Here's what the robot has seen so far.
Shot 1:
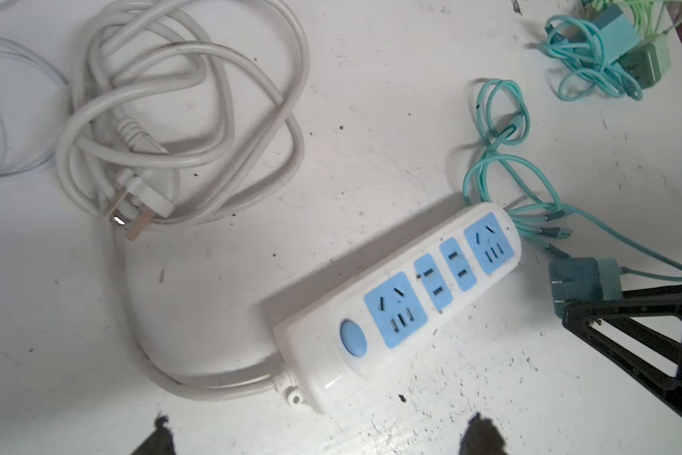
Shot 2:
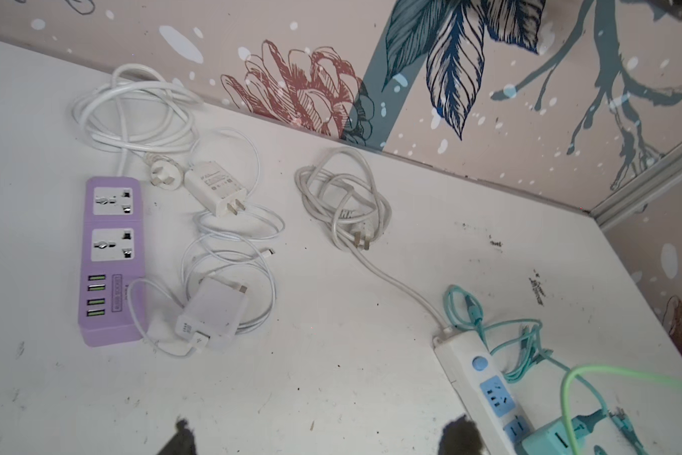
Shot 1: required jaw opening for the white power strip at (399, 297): 5 centimeters
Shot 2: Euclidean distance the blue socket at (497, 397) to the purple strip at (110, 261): 41 centimeters
